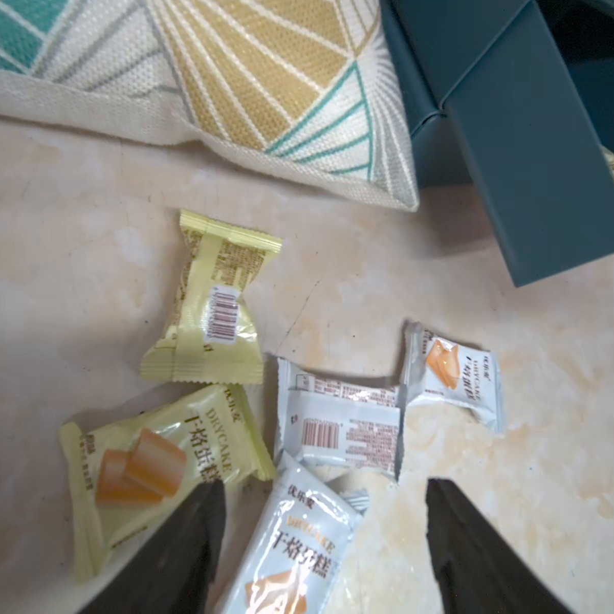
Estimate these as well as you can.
Distance from the end of the fingers to the yellow packet at (207, 348), please.
A: 47 millimetres B: 174 millimetres C: 90 millimetres
=> C
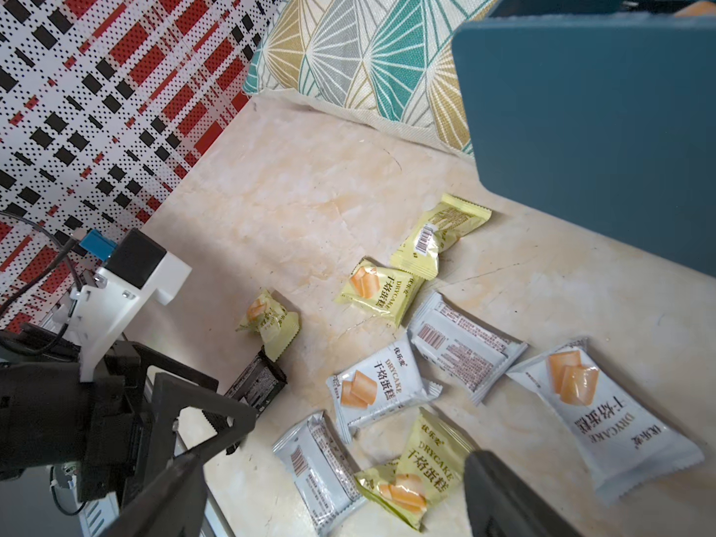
Distance from the end of the fingers to the white packet at (631, 449), please.
A: 195 millimetres B: 410 millimetres
=> A
